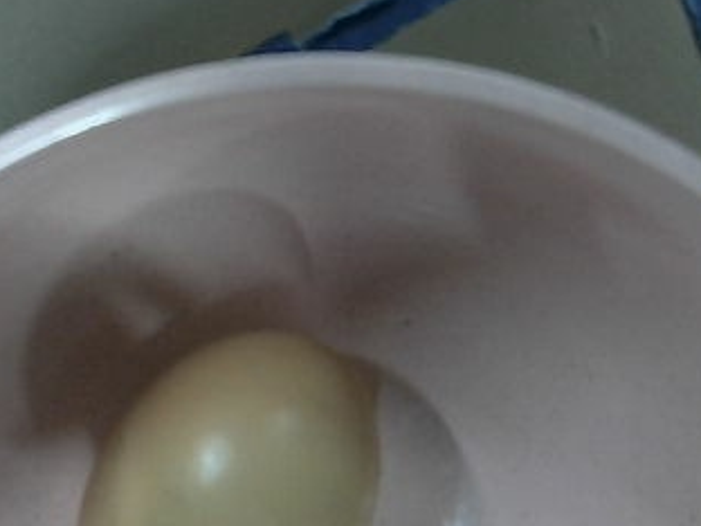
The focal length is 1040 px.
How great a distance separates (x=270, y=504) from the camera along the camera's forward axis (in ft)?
0.515

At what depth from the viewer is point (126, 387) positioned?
171mm

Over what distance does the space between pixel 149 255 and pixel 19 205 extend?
0.079ft

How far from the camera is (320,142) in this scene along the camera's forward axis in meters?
0.150

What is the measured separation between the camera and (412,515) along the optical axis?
0.182 meters

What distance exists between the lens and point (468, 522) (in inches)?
7.16

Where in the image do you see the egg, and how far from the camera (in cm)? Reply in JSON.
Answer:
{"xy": [228, 500], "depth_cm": 15.6}

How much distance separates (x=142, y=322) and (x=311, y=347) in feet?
0.090

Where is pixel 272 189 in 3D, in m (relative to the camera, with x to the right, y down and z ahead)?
(-0.012, -0.011, 0.157)

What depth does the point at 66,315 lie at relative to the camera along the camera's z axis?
160mm

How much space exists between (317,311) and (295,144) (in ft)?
0.110

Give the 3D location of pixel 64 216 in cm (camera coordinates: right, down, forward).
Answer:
(-4.1, -0.7, 14.8)

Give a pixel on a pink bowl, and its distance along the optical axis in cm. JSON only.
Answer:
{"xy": [661, 167], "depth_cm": 15.2}

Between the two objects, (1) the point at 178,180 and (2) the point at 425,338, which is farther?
(2) the point at 425,338

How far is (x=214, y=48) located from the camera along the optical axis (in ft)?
0.546

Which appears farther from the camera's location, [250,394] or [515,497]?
[515,497]

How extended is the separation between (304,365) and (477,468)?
0.125ft

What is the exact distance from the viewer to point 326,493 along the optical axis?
16.1 centimetres
